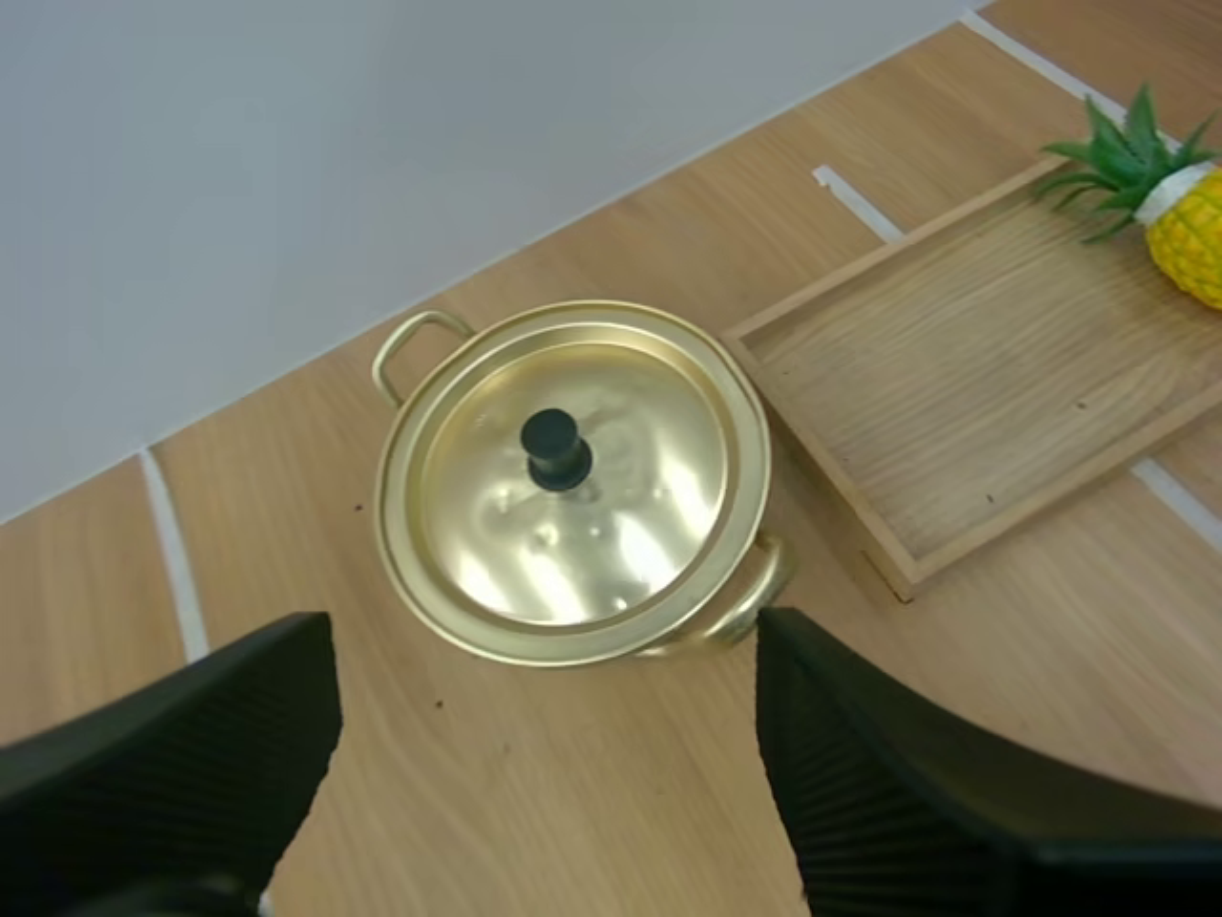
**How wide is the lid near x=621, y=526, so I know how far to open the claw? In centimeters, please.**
around 16.7 centimeters

